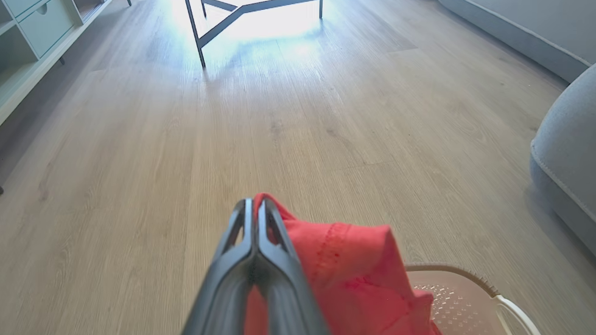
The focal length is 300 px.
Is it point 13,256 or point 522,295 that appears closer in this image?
point 522,295

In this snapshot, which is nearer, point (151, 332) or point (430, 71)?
point (151, 332)

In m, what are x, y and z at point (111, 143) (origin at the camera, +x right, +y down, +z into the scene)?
(-0.634, -0.084, 0.954)

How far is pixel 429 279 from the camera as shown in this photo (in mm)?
453

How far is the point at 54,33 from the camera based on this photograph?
112.8 centimetres

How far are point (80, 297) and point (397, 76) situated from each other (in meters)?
1.161

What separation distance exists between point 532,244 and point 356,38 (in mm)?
1079

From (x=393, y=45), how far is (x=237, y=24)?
85.7cm

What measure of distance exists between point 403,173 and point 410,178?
0.88 inches

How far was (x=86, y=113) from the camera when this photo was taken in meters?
1.100

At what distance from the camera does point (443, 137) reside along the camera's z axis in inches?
34.73

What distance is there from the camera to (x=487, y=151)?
833 millimetres

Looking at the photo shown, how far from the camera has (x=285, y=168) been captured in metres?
0.825

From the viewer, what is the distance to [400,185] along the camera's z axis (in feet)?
2.503

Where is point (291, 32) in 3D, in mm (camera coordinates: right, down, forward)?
(-34, -671, 1493)

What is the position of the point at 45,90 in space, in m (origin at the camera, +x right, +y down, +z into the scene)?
(-1.187, -0.367, 1.273)

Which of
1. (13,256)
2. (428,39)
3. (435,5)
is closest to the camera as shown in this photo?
(13,256)

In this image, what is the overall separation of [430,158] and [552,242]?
30.5cm

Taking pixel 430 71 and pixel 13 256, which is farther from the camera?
pixel 430 71

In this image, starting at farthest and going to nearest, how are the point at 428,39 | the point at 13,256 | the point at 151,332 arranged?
the point at 428,39
the point at 13,256
the point at 151,332

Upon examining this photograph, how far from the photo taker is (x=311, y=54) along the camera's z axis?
130.9 centimetres

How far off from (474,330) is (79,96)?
1513mm

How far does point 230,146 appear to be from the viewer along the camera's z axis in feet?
2.964
